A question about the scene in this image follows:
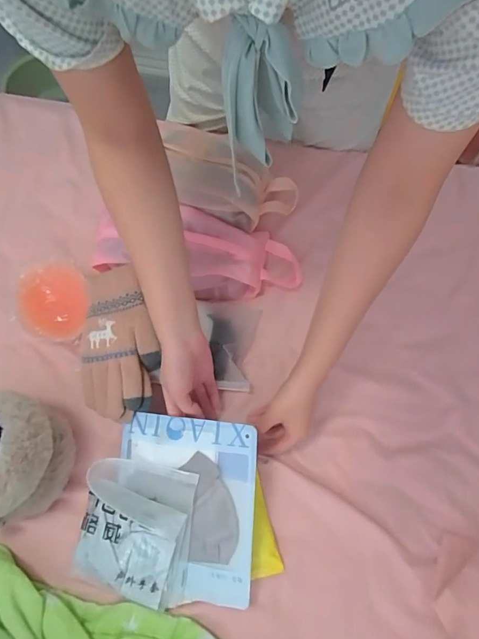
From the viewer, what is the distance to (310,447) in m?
0.526

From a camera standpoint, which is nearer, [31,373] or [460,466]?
[460,466]

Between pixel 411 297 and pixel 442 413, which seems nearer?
pixel 442 413

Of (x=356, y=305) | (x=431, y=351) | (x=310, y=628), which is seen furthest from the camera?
(x=431, y=351)

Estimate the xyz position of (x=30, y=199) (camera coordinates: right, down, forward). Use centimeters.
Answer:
(-34.6, -19.7, 67.3)

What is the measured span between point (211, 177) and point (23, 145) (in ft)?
1.235

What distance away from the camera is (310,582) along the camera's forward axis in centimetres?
47.2

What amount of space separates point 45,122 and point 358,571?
85.3cm

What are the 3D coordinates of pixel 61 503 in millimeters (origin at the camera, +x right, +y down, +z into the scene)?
(-224, 233, 496)

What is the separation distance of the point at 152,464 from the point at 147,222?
0.287 metres

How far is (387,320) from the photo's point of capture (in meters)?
0.581

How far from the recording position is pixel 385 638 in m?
0.444

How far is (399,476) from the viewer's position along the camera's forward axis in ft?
1.673

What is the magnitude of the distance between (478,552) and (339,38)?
530 mm

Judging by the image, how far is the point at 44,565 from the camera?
1.558 feet

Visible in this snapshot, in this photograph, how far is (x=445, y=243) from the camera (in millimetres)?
614

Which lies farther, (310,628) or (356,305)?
(310,628)

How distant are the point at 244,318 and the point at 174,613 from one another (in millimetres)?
373

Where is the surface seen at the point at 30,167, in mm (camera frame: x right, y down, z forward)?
(-356, -259, 697)

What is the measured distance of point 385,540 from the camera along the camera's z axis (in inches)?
18.97

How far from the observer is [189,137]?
713 mm

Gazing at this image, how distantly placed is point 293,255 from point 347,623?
0.485 metres

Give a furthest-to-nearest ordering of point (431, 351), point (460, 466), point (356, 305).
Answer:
point (431, 351), point (460, 466), point (356, 305)
